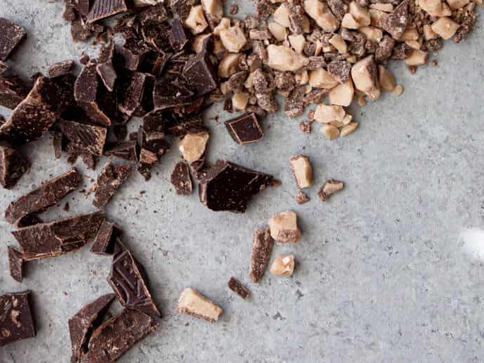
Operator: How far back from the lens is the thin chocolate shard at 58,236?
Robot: 177 mm
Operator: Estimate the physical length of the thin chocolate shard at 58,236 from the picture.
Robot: 14 mm
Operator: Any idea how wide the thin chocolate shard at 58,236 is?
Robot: 6 mm
